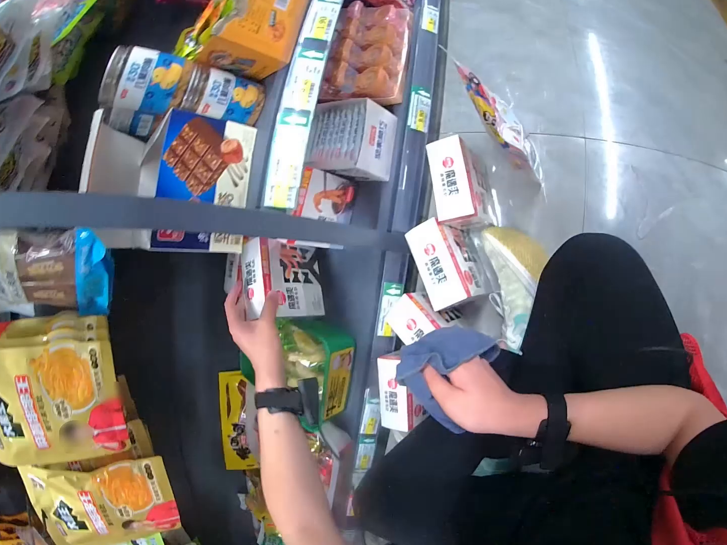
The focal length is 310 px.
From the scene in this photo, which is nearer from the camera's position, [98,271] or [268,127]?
[98,271]

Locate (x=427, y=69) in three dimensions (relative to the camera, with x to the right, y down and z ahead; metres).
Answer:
(0.131, -0.421, 0.526)

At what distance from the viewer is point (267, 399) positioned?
396mm

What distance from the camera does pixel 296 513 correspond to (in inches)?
11.87

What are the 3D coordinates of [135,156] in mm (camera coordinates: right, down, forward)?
(-342, -180, 346)

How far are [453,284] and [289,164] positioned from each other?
28.4 cm

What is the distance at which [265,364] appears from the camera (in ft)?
1.359

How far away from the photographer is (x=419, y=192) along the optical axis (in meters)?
0.561

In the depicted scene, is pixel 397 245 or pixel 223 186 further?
pixel 397 245

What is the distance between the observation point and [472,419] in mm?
279

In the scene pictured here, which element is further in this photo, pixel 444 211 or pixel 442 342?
pixel 444 211

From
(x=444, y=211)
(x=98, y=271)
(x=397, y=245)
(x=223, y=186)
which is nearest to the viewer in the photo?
(x=98, y=271)

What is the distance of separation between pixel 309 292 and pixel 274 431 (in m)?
0.264

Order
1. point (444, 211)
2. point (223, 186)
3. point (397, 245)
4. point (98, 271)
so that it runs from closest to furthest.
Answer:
1. point (98, 271)
2. point (223, 186)
3. point (444, 211)
4. point (397, 245)

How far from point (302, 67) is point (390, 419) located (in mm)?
576

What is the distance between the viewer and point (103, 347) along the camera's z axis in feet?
0.863

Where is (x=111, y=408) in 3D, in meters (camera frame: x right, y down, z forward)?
(-0.320, 0.166, 0.263)

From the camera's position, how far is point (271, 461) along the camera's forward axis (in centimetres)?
34.6

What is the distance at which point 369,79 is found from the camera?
506 millimetres

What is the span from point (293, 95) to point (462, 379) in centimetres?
38.3

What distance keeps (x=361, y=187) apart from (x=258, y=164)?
0.907 ft

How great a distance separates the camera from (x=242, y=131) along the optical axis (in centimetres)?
34.3

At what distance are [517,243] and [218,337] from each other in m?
0.696
